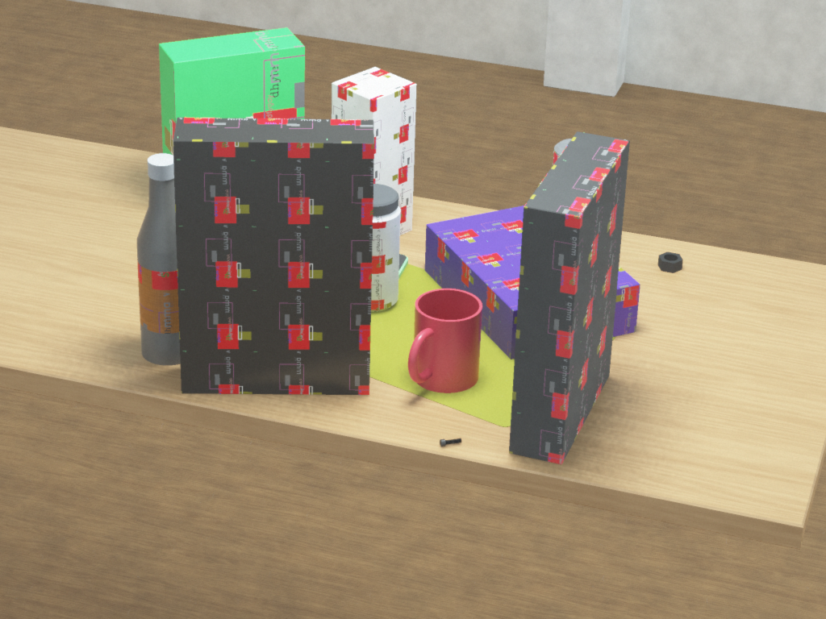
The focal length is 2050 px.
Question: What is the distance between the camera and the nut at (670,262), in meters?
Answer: approximately 2.42 metres

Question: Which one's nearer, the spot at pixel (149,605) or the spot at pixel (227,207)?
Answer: the spot at pixel (227,207)

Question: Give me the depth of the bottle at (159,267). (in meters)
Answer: approximately 2.15 metres

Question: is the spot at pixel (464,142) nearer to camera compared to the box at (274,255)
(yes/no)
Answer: no

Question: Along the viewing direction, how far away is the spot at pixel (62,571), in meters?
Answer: approximately 3.42 metres

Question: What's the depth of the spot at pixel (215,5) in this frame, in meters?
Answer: approximately 5.54 metres

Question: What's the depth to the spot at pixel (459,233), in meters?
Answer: approximately 2.36 metres

